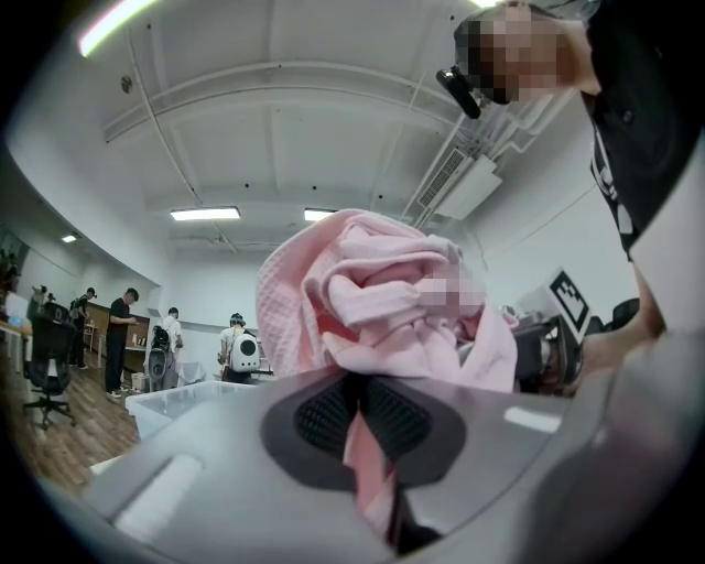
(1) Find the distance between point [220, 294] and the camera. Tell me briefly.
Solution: Close to 2.7 m.
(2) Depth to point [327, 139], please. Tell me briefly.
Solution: About 1.6 m.
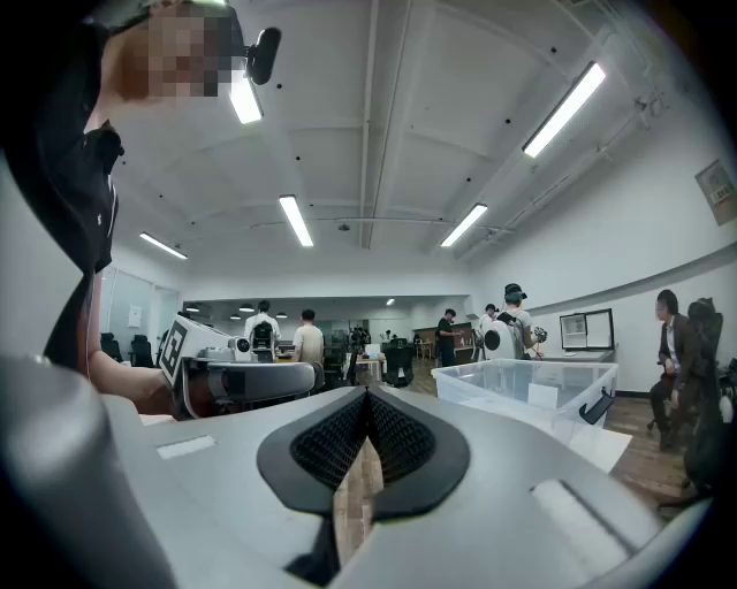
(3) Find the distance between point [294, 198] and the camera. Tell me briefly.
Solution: Close to 1.8 m.
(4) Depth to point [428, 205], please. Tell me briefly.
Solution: About 2.8 m.
